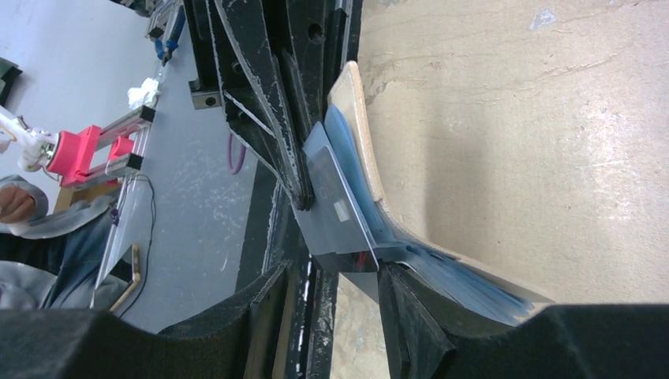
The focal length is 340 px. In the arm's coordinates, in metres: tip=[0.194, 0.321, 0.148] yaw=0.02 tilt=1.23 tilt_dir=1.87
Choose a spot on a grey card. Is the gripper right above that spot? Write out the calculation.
Grey card: at (334, 205)
Where the gripper would land: (343, 256)
Gap right in the image ≈ 0.004 m
Gap up in the image ≈ 0.020 m
Image right, in the arm's axes = (cos(yaw), sin(yaw)) = (cos(0.02), sin(0.02)) = (1.000, 0.020)
Image up, in the arm's axes = (-sin(yaw), cos(yaw)) = (-0.020, 1.000)
Move = gap right * image right + gap up * image up = 0.004 * (1.000, 0.020) + 0.020 * (-0.020, 1.000) = (0.004, 0.020) m
Goal = tip + move = (0.194, 0.321) + (0.004, 0.020) = (0.198, 0.341) m
Distance to move = sqrt(0.004^2 + 0.020^2) = 0.02040 m
Lined up (within 0.02 m)? 0.02040 >= 0.02, so no
